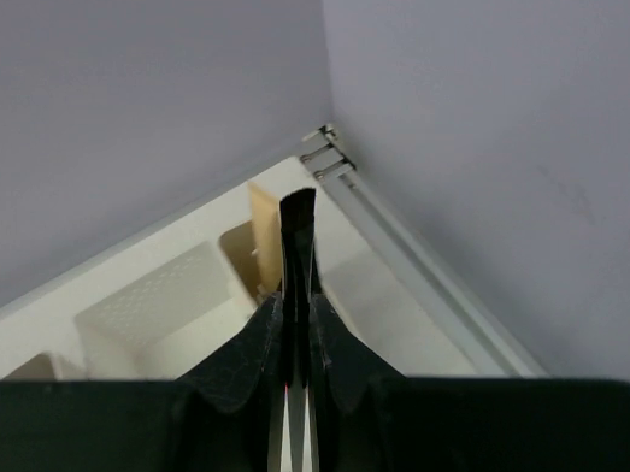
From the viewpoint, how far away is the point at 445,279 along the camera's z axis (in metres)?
0.46

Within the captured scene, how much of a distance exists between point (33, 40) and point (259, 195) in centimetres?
20.8

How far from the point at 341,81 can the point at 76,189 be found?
286 mm

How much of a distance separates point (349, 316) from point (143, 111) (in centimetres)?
26.1

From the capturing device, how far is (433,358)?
0.39 m

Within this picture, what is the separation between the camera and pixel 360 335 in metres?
0.41

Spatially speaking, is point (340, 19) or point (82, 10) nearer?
point (82, 10)

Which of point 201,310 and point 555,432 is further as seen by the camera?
point 201,310

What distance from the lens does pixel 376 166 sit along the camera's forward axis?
519 millimetres

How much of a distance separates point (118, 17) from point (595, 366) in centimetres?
44.6

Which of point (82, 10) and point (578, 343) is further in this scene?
point (578, 343)

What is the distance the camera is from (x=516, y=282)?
0.40 meters

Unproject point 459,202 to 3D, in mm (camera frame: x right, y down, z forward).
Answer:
(124, -28, 413)

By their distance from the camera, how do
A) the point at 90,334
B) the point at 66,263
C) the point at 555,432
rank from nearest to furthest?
the point at 555,432 → the point at 90,334 → the point at 66,263

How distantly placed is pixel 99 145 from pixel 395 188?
0.966 ft

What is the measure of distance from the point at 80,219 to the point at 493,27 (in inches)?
15.92

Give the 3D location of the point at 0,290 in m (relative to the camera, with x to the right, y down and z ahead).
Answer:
(-0.327, 0.057, 0.476)

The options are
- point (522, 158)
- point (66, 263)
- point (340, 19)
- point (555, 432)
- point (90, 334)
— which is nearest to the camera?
point (555, 432)

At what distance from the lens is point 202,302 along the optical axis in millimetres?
423

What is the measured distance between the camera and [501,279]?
0.41 metres

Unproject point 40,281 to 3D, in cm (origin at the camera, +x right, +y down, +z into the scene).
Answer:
(-29.4, 4.8, 49.3)

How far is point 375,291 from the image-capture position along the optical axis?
0.43 meters

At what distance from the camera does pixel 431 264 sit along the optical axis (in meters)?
0.47
